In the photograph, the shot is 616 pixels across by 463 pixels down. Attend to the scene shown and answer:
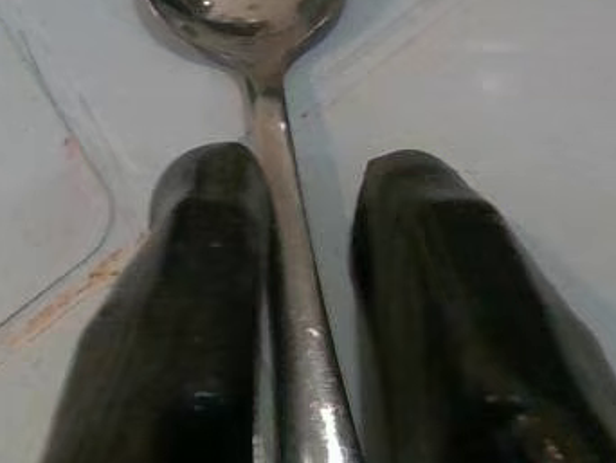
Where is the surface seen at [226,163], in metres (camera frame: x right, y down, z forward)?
(-0.012, -0.010, 0.102)

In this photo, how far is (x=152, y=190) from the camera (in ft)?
0.351

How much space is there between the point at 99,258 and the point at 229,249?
3.0 cm

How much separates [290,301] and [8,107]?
0.061 m

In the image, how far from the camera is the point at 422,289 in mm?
76

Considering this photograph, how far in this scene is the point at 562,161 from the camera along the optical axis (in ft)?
0.359

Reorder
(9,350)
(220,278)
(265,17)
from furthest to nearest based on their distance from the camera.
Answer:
1. (265,17)
2. (9,350)
3. (220,278)

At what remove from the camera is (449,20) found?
0.411ft

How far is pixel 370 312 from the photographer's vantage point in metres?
0.092

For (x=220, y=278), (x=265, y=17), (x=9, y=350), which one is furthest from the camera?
(x=265, y=17)

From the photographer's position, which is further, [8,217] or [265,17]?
[265,17]

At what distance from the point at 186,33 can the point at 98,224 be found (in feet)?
0.136

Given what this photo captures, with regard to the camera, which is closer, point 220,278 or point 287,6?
point 220,278

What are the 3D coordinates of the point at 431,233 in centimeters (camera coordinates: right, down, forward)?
(1.4, 0.0, 8.3)

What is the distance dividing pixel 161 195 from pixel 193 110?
0.020 m

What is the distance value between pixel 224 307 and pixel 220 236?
14 mm

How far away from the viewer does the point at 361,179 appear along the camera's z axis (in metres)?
0.107

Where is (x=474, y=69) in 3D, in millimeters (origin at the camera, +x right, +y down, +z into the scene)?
(27, -27, 119)

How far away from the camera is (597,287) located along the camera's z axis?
0.099m

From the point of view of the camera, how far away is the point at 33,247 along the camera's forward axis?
10.4cm

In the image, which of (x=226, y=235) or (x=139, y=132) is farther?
(x=139, y=132)

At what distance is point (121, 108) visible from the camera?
0.116 metres

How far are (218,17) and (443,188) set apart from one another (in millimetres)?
57
